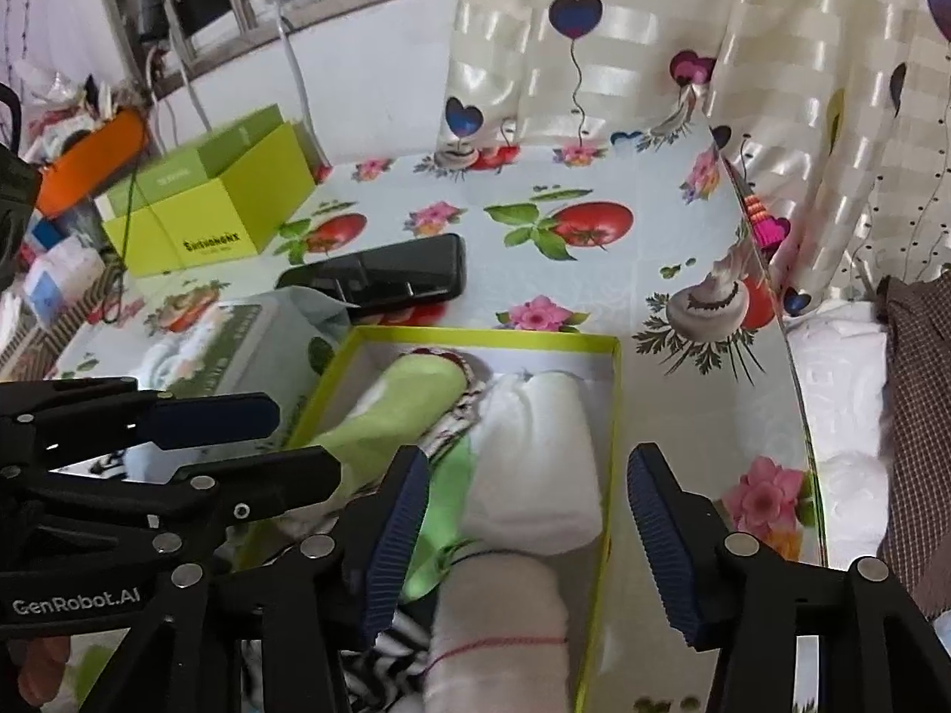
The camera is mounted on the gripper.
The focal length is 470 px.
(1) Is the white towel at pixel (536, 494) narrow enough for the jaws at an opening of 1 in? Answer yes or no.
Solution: no
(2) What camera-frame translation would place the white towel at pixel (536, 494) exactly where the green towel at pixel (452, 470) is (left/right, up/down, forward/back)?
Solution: 1.3 in to the left, 0.1 in up, 0.8 in forward
